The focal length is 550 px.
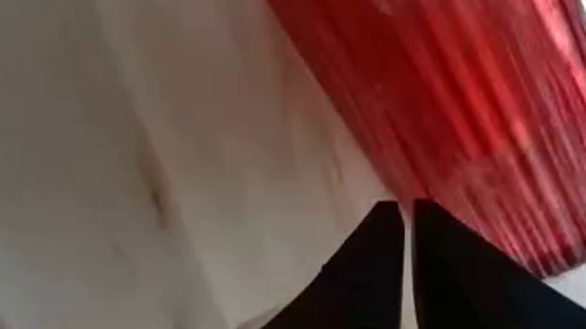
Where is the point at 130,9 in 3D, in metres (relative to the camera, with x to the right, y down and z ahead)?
(-0.036, -0.035, 0.126)

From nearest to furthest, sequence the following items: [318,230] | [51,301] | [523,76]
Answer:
1. [523,76]
2. [51,301]
3. [318,230]

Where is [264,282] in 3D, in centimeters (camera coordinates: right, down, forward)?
(-0.7, 3.2, 15.2)

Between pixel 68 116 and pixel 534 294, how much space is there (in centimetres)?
10.4

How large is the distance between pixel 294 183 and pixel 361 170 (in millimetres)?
20

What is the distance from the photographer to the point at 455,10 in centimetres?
11.0

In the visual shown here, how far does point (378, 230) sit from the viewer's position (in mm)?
88

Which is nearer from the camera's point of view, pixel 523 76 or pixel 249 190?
pixel 523 76

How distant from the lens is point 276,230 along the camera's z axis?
0.492ft

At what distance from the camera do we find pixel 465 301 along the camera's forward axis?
2.57 inches

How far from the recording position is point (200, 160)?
139 mm

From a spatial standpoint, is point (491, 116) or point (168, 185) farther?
point (168, 185)

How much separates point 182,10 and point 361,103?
4.7 cm

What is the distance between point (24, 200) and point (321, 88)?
7.4 centimetres

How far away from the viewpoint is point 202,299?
147 millimetres

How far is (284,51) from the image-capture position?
0.140 m

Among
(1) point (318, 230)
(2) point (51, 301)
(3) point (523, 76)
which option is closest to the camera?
(3) point (523, 76)

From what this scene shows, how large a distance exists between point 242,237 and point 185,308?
2.3 cm

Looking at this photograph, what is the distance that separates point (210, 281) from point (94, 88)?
5.6 cm

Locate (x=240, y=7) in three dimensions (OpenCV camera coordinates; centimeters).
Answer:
(-1.2, -3.8, 13.3)

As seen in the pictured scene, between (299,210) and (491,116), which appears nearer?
(491,116)

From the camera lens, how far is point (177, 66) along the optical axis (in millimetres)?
132

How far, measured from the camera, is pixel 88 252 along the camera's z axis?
135 mm
